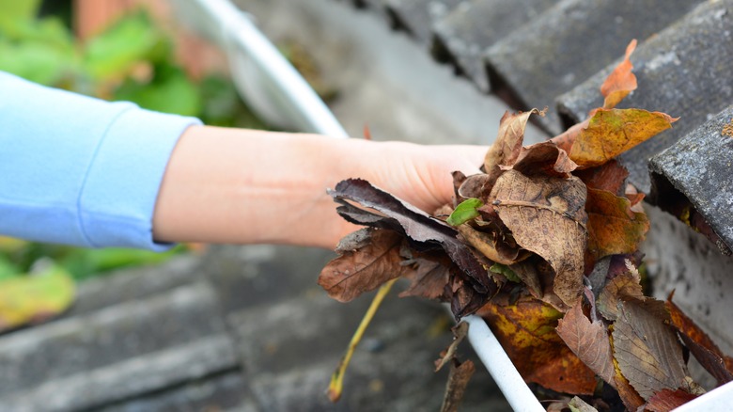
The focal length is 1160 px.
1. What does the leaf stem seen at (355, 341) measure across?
I'd put it at 0.4 centimeters.
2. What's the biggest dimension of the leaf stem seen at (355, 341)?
Around 7.6 centimeters long.
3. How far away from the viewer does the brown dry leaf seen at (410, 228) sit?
55.7 centimeters, roughly.
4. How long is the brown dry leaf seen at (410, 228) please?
9.2 centimeters, roughly.
